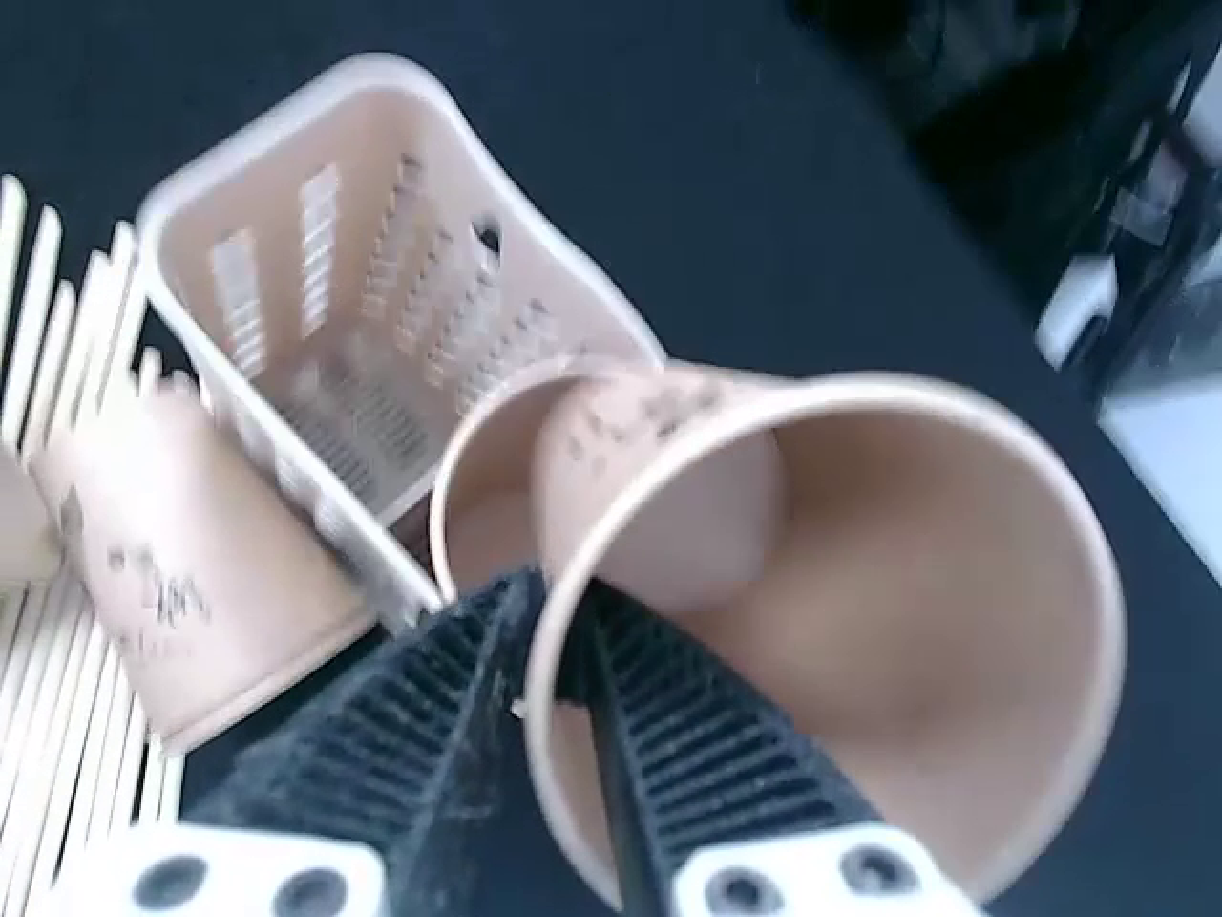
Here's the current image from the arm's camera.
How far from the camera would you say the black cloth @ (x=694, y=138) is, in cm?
about 39.2 cm
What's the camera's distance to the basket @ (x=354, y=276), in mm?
about 287 mm
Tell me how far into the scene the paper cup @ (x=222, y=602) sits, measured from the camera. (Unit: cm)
about 23.8 cm
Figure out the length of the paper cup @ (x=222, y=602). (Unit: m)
about 0.095 m
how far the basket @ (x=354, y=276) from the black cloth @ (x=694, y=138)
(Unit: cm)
about 18.2 cm
